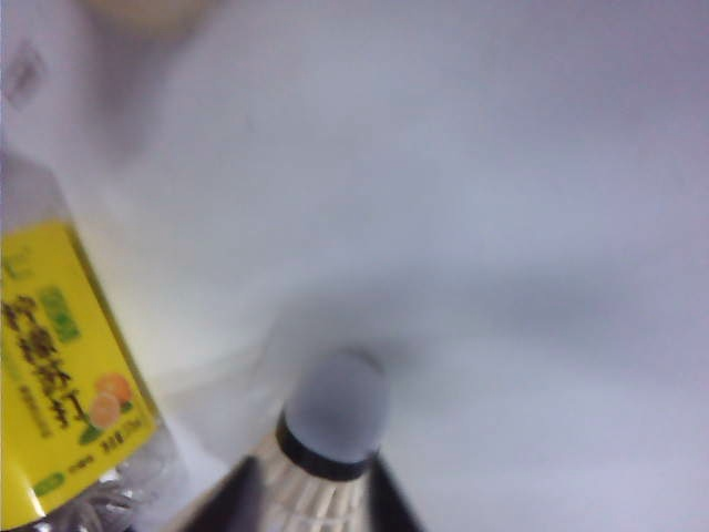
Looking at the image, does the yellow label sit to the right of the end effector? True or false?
false
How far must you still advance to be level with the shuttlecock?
41 millimeters
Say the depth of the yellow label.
159 millimeters
